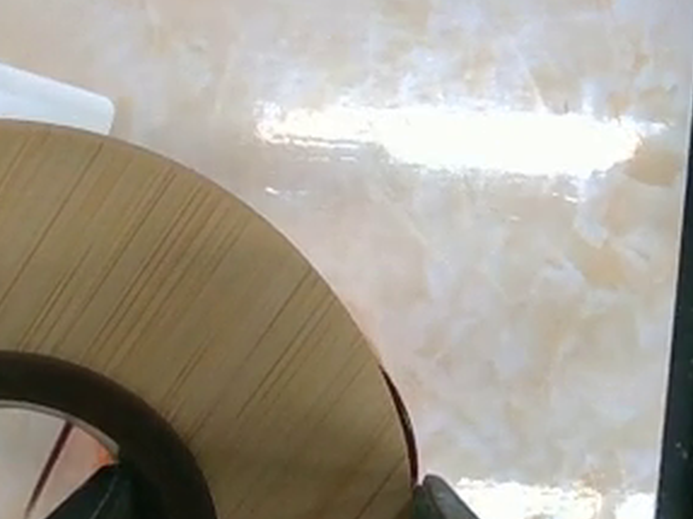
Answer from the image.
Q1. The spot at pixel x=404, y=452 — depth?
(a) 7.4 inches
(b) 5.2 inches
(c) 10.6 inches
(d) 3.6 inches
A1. (b) 5.2 inches

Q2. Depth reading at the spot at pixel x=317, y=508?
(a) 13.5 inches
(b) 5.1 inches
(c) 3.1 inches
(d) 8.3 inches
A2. (b) 5.1 inches

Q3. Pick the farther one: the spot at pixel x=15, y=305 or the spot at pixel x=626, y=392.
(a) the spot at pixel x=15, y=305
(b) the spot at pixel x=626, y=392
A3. (b) the spot at pixel x=626, y=392

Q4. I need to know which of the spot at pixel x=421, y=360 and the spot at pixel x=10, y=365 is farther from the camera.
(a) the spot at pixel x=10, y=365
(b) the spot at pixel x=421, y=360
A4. (b) the spot at pixel x=421, y=360

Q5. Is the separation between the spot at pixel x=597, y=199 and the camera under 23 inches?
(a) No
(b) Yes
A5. (b) Yes

